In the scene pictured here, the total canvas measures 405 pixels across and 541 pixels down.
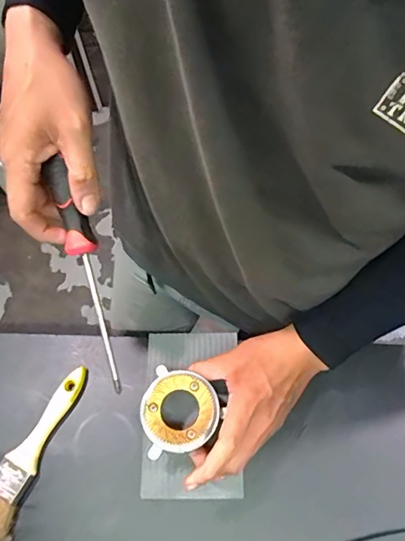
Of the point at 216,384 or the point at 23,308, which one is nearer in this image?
the point at 216,384

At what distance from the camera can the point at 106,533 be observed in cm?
40.7

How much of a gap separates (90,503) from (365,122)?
1.346 feet

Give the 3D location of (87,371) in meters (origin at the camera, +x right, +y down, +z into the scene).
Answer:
(-0.124, 0.109, 0.467)

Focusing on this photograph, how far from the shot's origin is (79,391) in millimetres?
458

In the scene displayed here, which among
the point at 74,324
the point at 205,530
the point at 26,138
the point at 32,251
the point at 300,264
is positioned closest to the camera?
the point at 26,138

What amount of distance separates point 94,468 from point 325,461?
0.231 metres

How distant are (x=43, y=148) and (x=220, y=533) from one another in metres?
0.371

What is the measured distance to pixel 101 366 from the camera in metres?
0.471

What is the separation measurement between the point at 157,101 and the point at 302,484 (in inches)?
14.60

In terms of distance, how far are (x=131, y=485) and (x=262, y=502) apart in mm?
128

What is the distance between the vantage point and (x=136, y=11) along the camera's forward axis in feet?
0.731

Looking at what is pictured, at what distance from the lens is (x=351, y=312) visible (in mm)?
418

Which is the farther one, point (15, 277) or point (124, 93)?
point (15, 277)

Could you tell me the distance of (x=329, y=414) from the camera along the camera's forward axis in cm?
45.1

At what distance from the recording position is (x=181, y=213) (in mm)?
345

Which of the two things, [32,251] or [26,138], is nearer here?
[26,138]

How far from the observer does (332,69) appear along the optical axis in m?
0.186

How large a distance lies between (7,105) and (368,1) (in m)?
0.251

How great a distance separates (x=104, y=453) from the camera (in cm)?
44.0

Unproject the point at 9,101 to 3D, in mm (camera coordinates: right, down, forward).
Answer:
(-138, -121, 308)

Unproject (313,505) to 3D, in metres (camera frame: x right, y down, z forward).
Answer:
(0.106, 0.224, 0.412)

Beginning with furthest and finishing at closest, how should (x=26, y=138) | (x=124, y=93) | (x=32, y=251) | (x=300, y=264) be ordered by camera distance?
(x=32, y=251)
(x=300, y=264)
(x=26, y=138)
(x=124, y=93)
